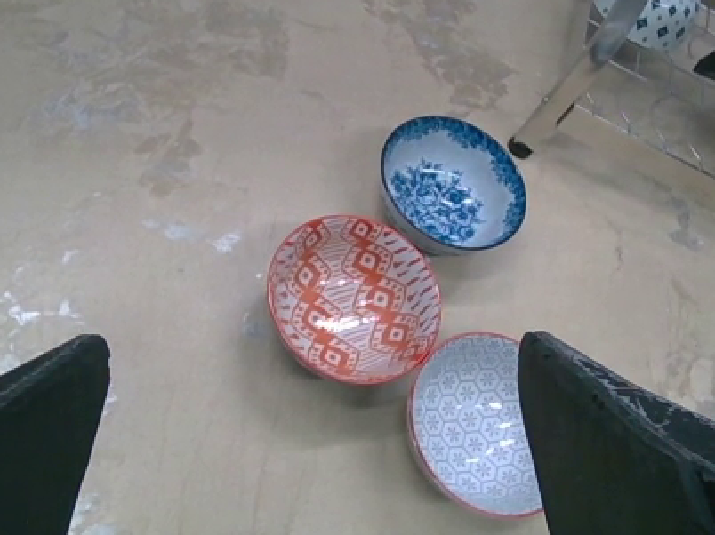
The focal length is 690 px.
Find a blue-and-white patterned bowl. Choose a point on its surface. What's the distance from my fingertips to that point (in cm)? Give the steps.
Where the fingertips would meet: at (312, 348), depth ~ 14.8 cm
Blue-and-white patterned bowl: at (454, 191), depth ~ 57.0 cm
Ahead = object depth - fingertip depth = 57.0 - 14.8 = 42.2 cm
Right of the fingertips ~ 9.4 cm
Down from the fingertips ~ -5.8 cm
Total distance = sqrt(ahead**2 + right**2 + down**2) = sqrt(42.2**2 + 9.4**2 + (-5.8)**2) = 43.6 cm
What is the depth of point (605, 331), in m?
0.566
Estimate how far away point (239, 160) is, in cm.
53.8
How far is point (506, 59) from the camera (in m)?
0.688
